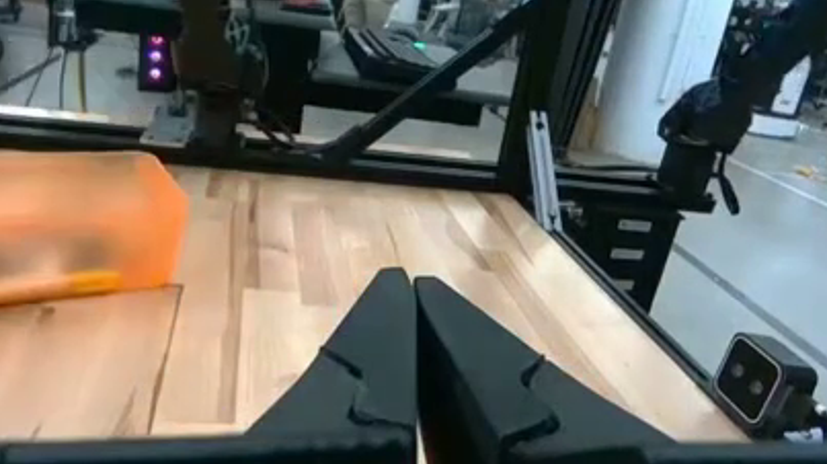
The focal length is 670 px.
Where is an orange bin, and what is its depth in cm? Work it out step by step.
Location: (21, 228)
Opposite edges: (31, 154), (45, 299)
Span in the image = sqrt((45 - 31)**2 + (299 - 154)**2) = 146 px
Physical span ~ 9.7 cm
Depth = focal length * physical span / span in the image = 670 * 9.7 / 146 = 44.5 cm
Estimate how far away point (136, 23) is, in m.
0.99
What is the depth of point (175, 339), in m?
0.42
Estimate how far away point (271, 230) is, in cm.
59.6
